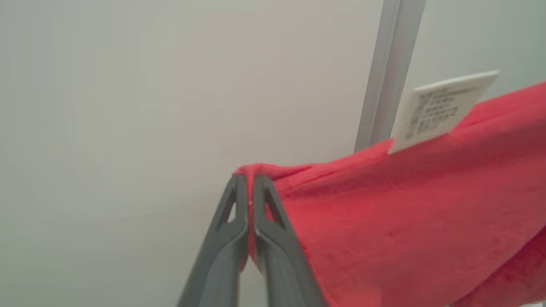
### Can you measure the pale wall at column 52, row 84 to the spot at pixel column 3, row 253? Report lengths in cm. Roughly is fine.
20cm.

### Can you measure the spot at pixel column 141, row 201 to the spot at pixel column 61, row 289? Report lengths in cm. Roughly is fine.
15cm.

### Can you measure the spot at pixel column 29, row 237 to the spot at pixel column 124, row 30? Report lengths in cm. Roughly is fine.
24cm.

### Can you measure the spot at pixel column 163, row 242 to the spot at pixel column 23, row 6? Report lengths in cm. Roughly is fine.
29cm.

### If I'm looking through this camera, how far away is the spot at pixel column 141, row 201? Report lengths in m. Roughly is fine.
0.34m.

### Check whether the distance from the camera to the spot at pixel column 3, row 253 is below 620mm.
Yes.

